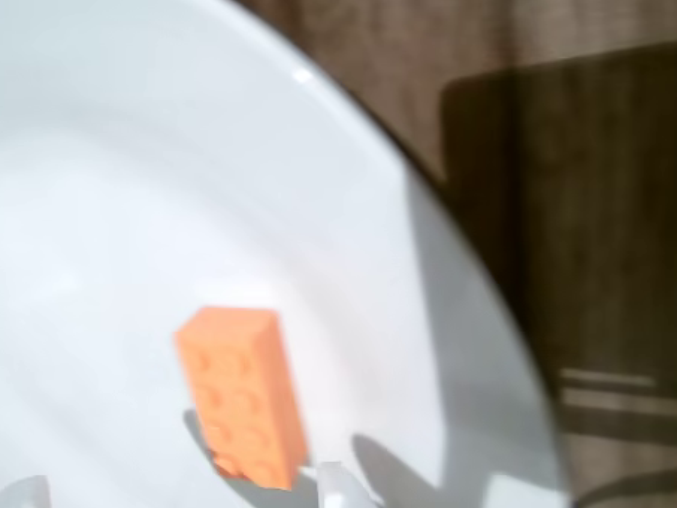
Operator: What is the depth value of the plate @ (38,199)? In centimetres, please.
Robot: 10.3
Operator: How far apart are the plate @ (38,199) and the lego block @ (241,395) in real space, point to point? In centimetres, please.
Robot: 6.0
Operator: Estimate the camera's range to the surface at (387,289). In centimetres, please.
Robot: 7.4
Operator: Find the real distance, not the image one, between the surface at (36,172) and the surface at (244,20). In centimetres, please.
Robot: 6.3
